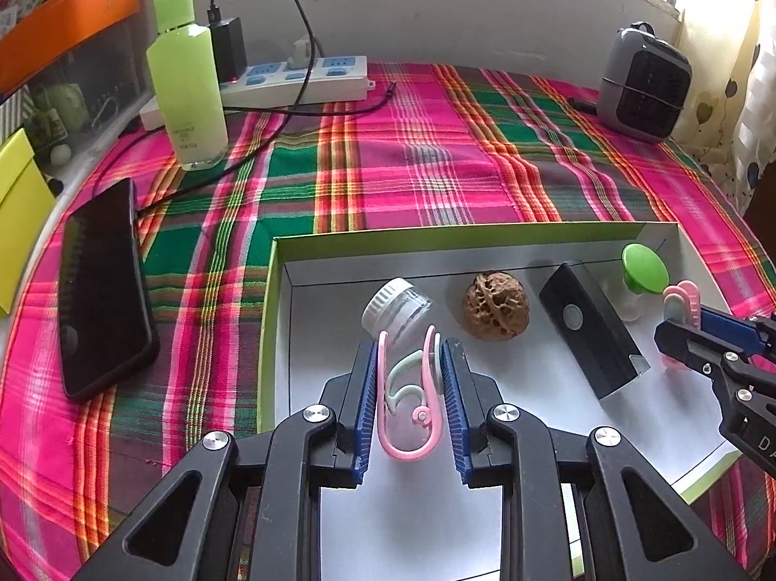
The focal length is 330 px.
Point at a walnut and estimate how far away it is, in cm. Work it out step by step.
Position in the image: (497, 308)
Edges: (494, 272), (497, 340)
Apparent size = sqrt((497 - 494)**2 + (340 - 272)**2) = 68 px
True size ~ 2.9 cm
Depth = focal length * true size / apparent size = 330 * 2.9 / 68 = 14.1 cm
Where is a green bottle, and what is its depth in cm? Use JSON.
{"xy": [187, 75], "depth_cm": 16.2}
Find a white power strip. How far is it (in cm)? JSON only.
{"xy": [295, 81], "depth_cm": 26.8}
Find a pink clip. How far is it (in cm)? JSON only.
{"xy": [408, 403], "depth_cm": 10.7}
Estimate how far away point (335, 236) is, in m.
0.136
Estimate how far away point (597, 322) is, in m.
0.131
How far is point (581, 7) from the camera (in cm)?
37.4
